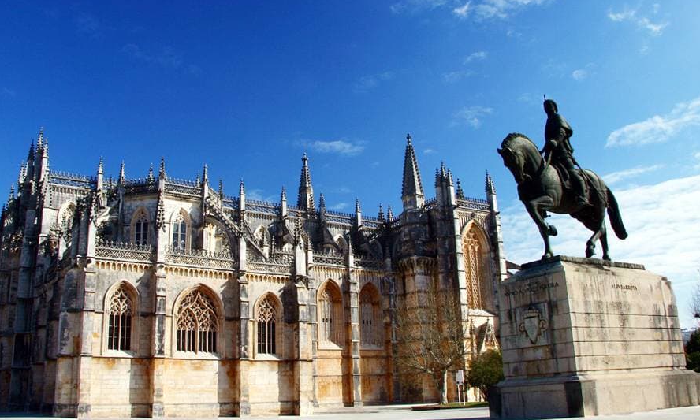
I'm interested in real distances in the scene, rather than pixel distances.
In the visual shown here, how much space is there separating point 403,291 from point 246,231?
1367cm

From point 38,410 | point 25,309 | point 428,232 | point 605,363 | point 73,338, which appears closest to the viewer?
point 605,363

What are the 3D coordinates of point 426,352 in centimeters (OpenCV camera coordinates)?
(544, 1010, 4667)

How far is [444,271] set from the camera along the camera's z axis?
2053 inches

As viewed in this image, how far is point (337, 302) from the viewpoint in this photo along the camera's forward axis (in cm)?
4932

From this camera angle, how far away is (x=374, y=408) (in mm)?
42717

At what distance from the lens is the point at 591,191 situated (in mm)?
17653

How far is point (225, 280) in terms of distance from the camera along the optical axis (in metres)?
38.3

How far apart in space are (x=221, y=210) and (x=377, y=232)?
54.3 feet

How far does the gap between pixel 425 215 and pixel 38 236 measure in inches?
1170

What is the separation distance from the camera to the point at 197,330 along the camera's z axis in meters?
36.9

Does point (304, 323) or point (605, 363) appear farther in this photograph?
point (304, 323)

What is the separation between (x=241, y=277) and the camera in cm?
3819

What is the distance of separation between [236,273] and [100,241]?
7.79 metres

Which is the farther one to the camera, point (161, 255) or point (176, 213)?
point (176, 213)

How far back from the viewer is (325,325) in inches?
1911

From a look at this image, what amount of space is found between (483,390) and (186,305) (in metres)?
20.1

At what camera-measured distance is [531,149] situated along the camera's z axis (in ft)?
54.4

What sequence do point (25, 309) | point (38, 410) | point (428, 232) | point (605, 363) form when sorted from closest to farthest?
1. point (605, 363)
2. point (38, 410)
3. point (25, 309)
4. point (428, 232)

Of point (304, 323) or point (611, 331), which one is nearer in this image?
point (611, 331)

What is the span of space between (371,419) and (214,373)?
1512 cm

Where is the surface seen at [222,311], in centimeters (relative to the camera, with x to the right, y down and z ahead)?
(-731, 584, 3769)

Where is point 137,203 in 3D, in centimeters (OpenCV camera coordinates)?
(-1470, -43, 4529)
